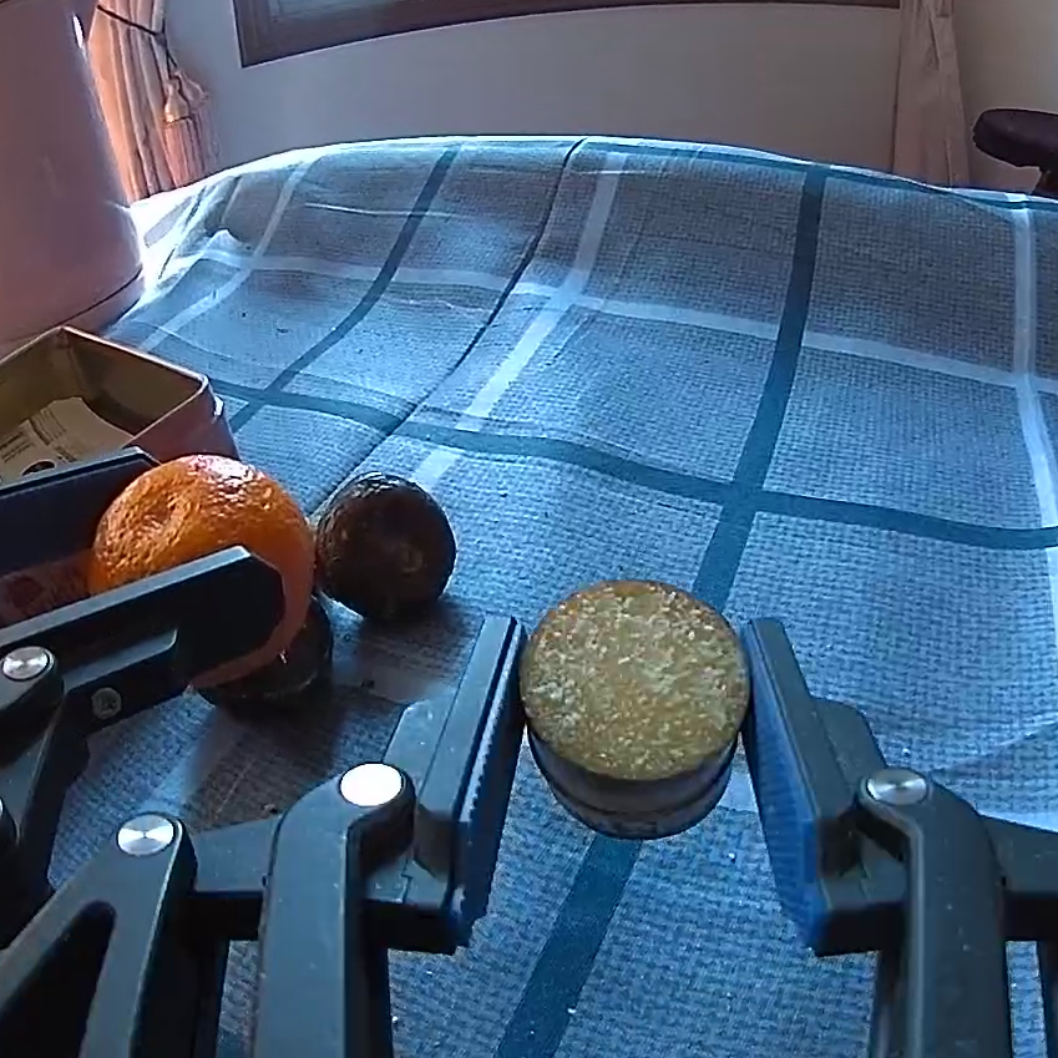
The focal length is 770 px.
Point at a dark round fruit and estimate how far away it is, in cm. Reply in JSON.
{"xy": [384, 552], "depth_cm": 19.9}
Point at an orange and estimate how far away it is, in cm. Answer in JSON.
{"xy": [191, 507], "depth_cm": 12.4}
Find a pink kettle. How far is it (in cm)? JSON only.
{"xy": [39, 237], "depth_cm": 35.1}
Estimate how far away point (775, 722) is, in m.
0.09
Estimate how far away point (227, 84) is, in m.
0.98
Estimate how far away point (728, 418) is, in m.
0.28
